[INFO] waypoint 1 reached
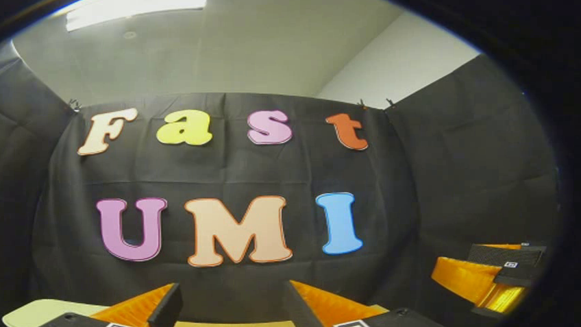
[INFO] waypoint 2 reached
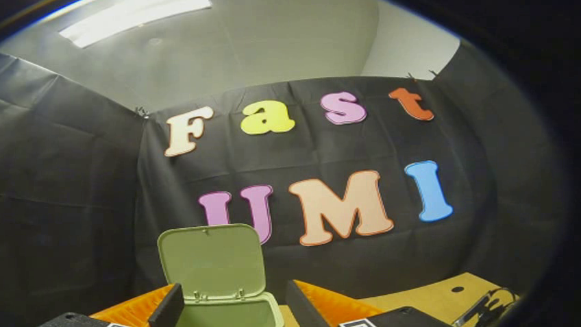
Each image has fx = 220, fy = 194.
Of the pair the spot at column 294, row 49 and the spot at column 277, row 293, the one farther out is the spot at column 294, row 49.
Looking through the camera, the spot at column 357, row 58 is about 208.2 centimeters away.
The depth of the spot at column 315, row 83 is 108.7 centimeters.
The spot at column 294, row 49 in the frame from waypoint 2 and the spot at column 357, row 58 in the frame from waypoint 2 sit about 68.8 centimeters from each other.
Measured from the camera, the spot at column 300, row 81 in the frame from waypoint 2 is 111.1 centimeters away.
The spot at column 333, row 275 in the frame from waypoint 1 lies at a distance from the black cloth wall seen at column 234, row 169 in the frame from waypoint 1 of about 57.7 centimeters.
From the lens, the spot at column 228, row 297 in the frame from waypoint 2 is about 32.2 centimeters away.
